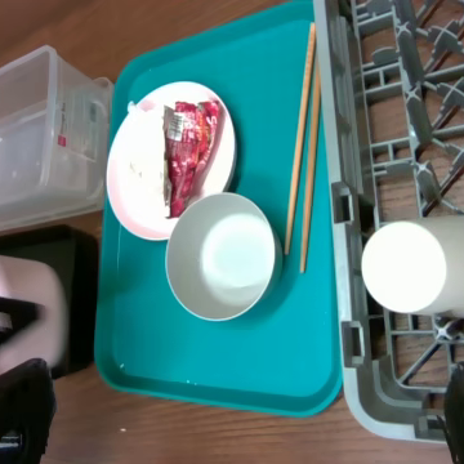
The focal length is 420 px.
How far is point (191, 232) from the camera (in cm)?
42.9
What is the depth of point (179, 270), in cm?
42.3
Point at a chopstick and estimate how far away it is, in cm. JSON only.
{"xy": [298, 161], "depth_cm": 41.2}
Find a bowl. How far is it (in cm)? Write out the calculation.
Location: (223, 255)
Endpoints: (192, 205), (248, 308)
Apparent span = sqrt((248 - 192)^2 + (308 - 205)^2) = 117 px
Physical span ≈ 11.5 cm
Distance = focal length * physical span / apparent span = 420 * 11.5 / 117 = 41.3 cm
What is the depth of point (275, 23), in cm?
45.4
